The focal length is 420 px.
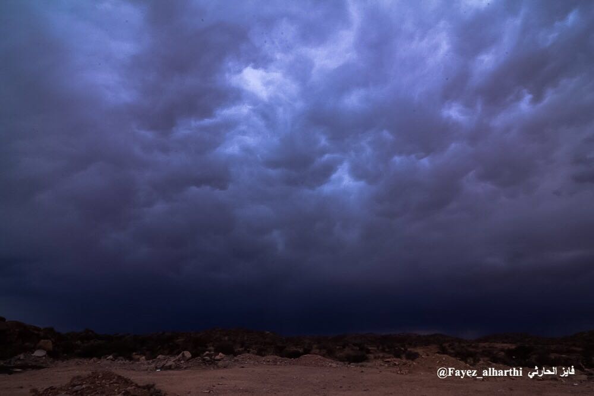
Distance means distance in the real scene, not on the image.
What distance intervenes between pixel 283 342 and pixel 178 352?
1836cm

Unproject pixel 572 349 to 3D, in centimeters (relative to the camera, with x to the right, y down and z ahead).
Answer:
(2646, 1462, 4066)

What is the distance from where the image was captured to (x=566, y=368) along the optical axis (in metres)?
26.7

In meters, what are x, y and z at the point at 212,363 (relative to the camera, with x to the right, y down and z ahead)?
(-5.58, 10.93, 27.91)

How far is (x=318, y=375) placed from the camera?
78.6 ft

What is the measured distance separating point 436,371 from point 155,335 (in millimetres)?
36274

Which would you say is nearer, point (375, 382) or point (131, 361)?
point (375, 382)

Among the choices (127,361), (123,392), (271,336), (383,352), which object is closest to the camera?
(123,392)

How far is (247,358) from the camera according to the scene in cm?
3025

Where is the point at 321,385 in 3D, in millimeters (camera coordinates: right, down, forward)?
(1225, 9296, 21016)

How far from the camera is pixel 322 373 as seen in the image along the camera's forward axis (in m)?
24.7

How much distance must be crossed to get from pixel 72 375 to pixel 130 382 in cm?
812

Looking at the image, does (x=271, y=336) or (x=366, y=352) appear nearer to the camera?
(x=366, y=352)

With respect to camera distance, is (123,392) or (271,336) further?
(271,336)

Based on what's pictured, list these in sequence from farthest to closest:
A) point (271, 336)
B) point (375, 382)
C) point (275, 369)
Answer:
point (271, 336) > point (275, 369) > point (375, 382)

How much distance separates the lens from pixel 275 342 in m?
49.9

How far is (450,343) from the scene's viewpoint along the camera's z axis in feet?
173

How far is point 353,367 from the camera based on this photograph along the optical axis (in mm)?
27812

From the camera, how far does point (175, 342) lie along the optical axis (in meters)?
40.7

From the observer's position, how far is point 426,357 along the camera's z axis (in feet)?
93.8

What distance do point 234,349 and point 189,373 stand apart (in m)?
12.1

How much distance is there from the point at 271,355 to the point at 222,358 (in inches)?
184

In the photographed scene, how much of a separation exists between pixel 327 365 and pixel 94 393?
15.6 meters
